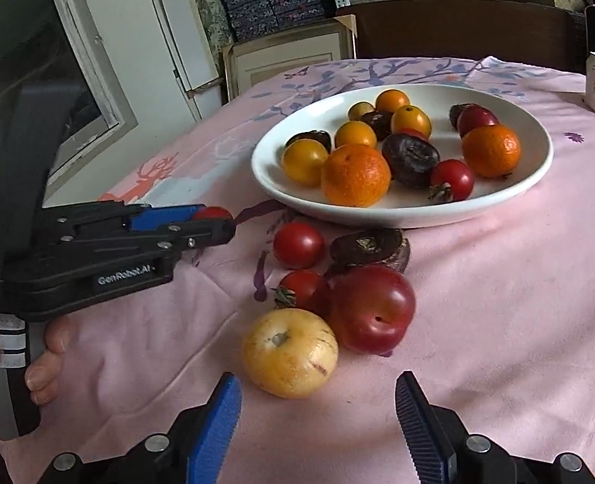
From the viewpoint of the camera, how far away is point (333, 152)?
0.722 feet

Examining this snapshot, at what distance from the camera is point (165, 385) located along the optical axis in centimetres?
16.7

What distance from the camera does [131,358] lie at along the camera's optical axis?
0.625 feet

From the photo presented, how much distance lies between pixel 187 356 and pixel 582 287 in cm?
23.6

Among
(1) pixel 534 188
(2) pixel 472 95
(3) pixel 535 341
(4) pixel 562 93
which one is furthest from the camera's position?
(4) pixel 562 93

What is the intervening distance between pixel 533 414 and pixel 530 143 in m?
0.216

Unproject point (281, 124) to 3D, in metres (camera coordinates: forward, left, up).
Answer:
(0.334, 0.018, 0.123)

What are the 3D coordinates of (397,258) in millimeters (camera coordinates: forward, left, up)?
(172, -53, -8)

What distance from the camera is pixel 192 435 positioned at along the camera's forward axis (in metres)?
0.075

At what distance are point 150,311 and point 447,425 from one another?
209 mm

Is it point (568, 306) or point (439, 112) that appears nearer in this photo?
point (568, 306)

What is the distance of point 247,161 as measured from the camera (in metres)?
0.368

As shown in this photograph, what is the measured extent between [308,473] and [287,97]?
1.814ft

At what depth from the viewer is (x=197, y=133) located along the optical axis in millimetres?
502

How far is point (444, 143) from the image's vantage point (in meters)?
0.280

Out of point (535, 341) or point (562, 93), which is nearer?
point (535, 341)

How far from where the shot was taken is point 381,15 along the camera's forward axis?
41.33 inches

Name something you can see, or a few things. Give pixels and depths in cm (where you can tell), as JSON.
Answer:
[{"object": "dark fruit", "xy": [370, 248], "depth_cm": 18.2}, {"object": "yellow fruit", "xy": [289, 352], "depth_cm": 13.1}, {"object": "tomato", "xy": [210, 213]}, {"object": "dark red plum", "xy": [371, 308], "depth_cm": 13.3}, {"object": "plate", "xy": [531, 163]}]
